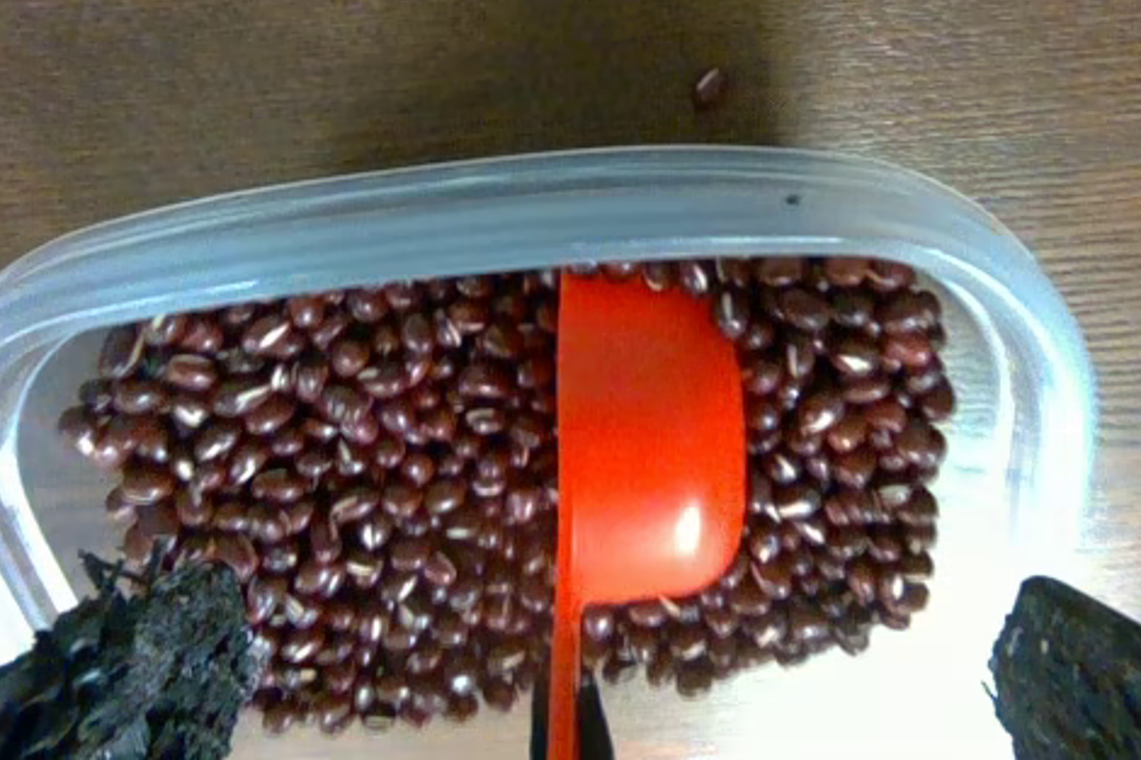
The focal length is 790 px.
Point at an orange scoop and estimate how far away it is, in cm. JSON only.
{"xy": [649, 394], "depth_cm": 11.9}
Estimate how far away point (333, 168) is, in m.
0.161
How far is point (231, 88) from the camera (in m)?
0.153
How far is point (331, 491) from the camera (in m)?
0.132
